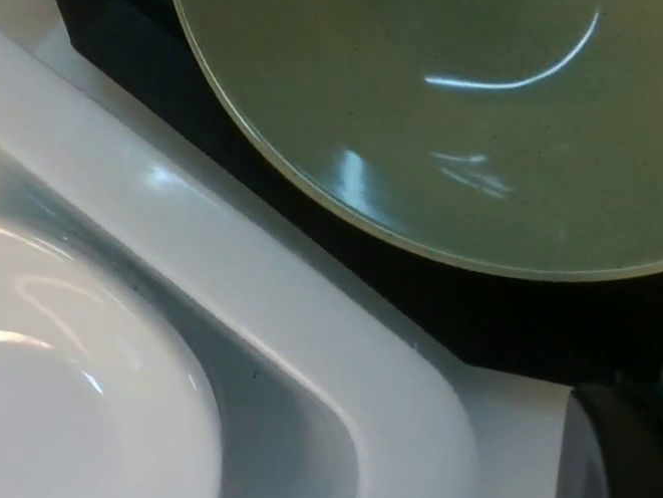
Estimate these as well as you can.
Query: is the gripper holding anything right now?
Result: no, it doesn't look like it's holding anything.
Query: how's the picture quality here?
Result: a bit soft, with bright glare spots
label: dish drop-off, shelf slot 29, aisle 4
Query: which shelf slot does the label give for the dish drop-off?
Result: slot 29
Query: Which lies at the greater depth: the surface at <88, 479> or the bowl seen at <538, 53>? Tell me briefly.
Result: The bowl seen at <538, 53>, it's more distant.
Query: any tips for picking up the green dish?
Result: grip it gently by the rim and keep it level, since the glossy surface could be slippery.
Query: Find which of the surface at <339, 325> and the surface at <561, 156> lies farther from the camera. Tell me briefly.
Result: The surface at <561, 156> is further.
